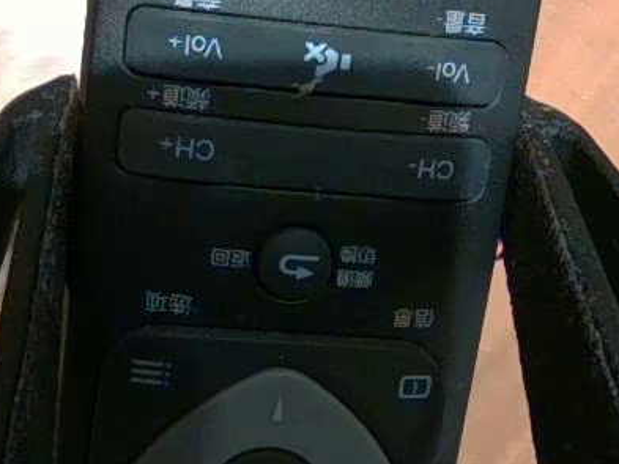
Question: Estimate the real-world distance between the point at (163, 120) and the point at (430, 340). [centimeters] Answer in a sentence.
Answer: The estimated distance from the point at (430, 340) to the point at (163, 120) is 3.5 cm.

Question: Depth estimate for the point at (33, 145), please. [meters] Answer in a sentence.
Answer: The point at (33, 145) lies at roughly 0.098 m from the camera.

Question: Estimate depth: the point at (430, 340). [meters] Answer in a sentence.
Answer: The point at (430, 340) lies at roughly 0.107 m from the camera.

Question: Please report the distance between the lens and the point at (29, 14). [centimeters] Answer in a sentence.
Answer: The z-distance from the camera to the point at (29, 14) is 20.5 cm.

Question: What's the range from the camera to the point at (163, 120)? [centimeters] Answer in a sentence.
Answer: The point at (163, 120) sits 9.8 cm from the camera.

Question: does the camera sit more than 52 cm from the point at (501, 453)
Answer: no

